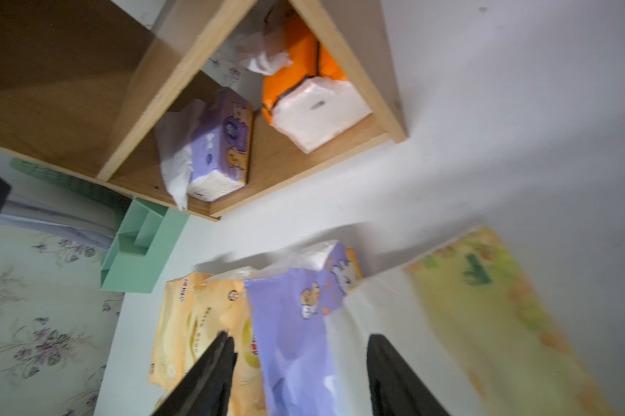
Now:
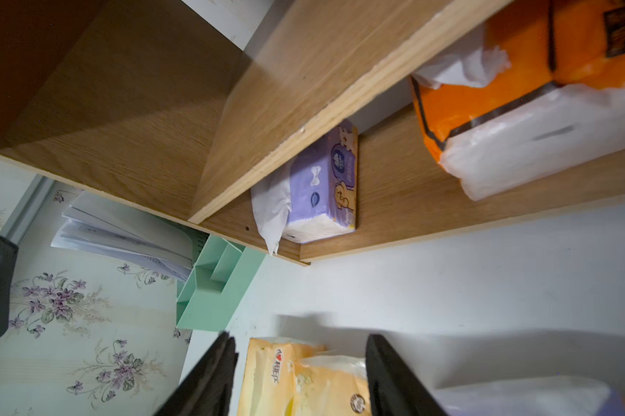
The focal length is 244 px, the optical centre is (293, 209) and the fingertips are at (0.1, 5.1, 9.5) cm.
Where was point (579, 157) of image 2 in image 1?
[345, 122]
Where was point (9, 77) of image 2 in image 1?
out of view
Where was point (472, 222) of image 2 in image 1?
[306, 168]
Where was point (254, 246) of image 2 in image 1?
[166, 204]
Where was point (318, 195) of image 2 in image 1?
[211, 155]
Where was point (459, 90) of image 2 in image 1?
[270, 78]
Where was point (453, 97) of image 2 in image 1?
[270, 81]
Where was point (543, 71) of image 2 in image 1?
[304, 68]
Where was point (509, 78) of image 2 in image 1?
[291, 71]
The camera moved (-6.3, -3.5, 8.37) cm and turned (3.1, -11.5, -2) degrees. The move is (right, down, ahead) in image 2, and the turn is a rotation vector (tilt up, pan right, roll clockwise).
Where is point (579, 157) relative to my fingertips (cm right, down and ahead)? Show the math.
In image 1: (345, 122)
Lens distortion: small
Without the rotation = (345, 122) rotated by (-3.1, 11.5, 2) degrees = (401, 134)
Shift in x = 401 − 579 = -178 px
Pixels from centre = 401 − 293 = 108 px
Depth = (focal length × move right − pixels from centre × move ahead) / shift = (244 × (-6.3) − 108 × 8.37) / (-178) = (-1537.2 − 903.96) / (-178) = -2441.16 / (-178) = 13.7 cm
Right of the camera ≈ 16.1 cm
Down from the camera ≈ -2.7 cm
Offset = (right, down, depth) − fingertips = (16.1, -2.7, 13.7) − (0.1, 5.1, 9.5) = (16.0, -7.8, 4.2) cm
Would closing now pinch that exact spot? no
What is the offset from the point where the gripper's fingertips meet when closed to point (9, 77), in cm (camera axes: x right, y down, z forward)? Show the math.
In image 1: out of view, so can't triangulate
Depth by eye ≈ 17.4 cm
Right of the camera ≈ -20.4 cm
Down from the camera ≈ -8.8 cm
Offset = (right, down, depth) − fingertips = (-20.4, -8.8, 17.4) − (0.1, 5.1, 9.5) = (-20.5, -13.9, 7.9) cm
Would closing now pinch that exact spot? no
